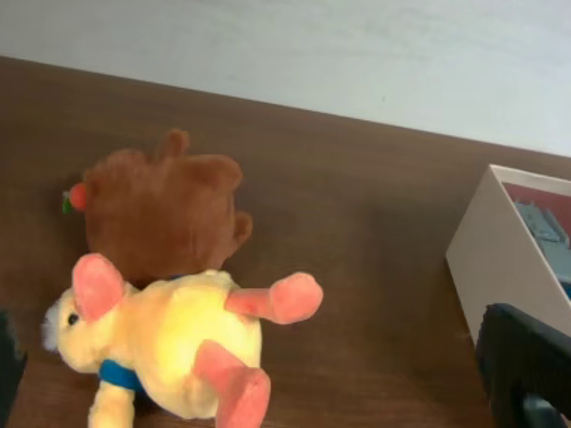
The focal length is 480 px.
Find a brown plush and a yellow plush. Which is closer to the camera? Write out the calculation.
Brown plush: pixel (165, 225), depth ≈ 28.9 cm
Yellow plush: pixel (168, 338), depth ≈ 21.9 cm
Comparison: 21.9 < 28.9
Answer: yellow plush
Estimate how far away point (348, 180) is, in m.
0.491
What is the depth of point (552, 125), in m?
0.621
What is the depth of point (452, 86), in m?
0.603
